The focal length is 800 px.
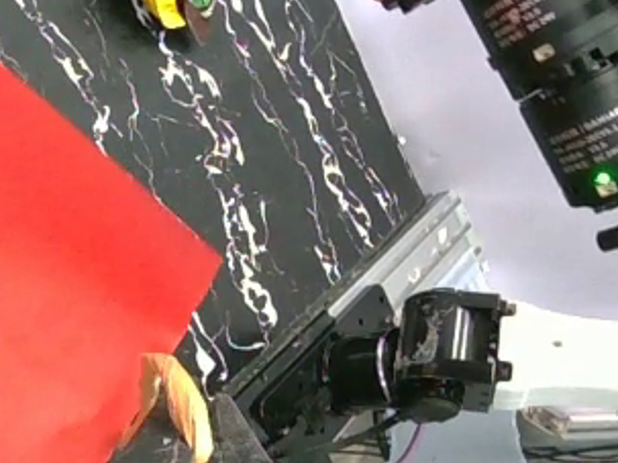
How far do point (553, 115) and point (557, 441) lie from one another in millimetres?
633

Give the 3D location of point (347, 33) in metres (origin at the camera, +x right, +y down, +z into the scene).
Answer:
(0.034, -0.184, 0.780)

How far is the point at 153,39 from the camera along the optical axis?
57.5 cm

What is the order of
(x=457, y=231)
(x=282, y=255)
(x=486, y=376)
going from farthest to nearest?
(x=457, y=231), (x=282, y=255), (x=486, y=376)

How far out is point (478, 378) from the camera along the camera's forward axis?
0.51m

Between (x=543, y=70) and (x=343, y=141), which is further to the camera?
(x=343, y=141)

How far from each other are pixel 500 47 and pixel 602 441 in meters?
0.64

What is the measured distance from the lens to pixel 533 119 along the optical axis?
33.8 cm

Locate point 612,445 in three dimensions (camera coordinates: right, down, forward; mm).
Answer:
(310, 222, 846)

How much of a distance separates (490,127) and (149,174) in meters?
0.39

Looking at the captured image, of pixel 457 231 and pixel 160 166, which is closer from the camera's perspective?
pixel 160 166

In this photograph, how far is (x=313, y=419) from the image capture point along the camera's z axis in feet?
1.96

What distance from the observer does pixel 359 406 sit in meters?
0.60

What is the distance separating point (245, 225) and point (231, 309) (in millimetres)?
69

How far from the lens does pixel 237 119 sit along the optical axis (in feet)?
2.06

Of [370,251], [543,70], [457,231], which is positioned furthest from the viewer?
[457,231]

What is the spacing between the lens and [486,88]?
2.603ft

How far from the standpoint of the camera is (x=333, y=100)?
0.74 meters

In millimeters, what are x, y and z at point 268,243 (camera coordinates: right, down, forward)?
(-33, 10, 625)

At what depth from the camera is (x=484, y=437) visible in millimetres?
820

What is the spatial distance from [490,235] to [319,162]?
25.2cm

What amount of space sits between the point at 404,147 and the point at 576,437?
35.8 cm
